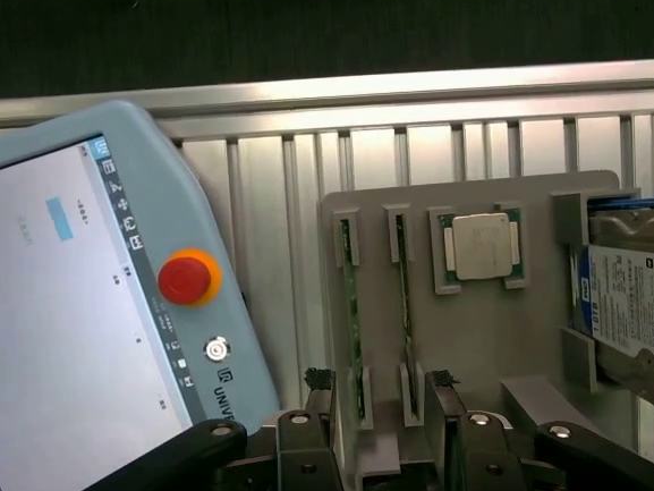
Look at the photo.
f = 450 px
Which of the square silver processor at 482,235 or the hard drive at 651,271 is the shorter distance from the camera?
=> The hard drive
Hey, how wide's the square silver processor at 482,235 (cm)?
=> 3.8cm
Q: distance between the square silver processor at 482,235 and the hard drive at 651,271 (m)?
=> 0.102m
